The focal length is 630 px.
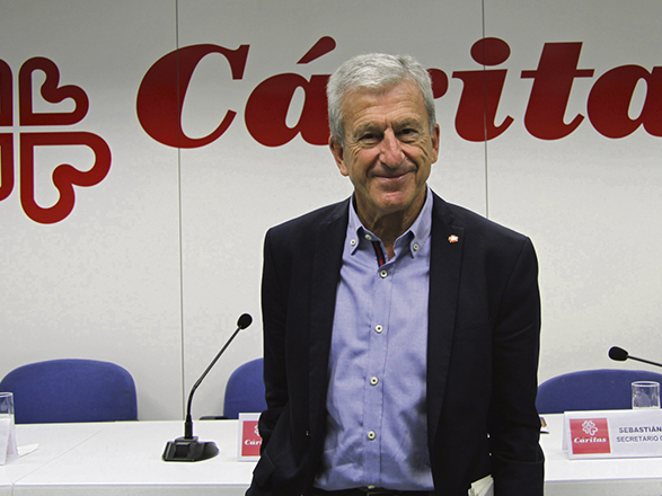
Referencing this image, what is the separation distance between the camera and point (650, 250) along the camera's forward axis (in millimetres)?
3442

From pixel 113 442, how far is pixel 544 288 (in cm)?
233

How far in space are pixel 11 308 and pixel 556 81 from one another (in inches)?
131

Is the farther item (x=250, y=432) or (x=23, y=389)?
(x=23, y=389)

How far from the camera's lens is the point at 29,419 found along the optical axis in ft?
11.0

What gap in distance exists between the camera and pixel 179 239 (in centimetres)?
363

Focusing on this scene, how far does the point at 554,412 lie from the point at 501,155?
1.43 metres

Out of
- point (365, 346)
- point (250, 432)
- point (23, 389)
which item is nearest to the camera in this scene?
point (365, 346)

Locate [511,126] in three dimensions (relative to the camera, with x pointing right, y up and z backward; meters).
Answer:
(1.00, 0.67, -3.47)

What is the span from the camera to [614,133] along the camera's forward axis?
11.3 feet

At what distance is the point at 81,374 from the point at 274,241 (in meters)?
2.35

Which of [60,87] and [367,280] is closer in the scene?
[367,280]

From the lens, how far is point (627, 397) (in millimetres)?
2849

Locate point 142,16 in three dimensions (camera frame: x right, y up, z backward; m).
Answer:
(-1.05, 1.30, -3.62)

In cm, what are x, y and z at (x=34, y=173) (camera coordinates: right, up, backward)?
(-167, 42, -367)

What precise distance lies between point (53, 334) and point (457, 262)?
9.97ft

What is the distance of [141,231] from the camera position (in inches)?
143

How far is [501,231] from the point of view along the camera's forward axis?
52.4 inches

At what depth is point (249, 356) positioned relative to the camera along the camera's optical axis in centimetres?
359

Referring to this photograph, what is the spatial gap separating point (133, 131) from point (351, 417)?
110 inches

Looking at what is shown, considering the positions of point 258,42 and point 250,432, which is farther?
point 258,42

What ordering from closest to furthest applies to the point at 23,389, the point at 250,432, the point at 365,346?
the point at 365,346 < the point at 250,432 < the point at 23,389

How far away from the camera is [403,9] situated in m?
3.50
